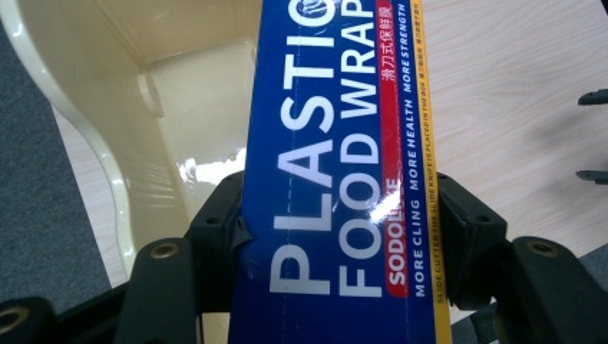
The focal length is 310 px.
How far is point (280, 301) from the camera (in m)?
0.077
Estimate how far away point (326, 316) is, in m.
0.075
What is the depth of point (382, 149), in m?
0.088
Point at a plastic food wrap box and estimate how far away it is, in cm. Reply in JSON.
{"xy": [340, 283], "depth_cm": 7.8}
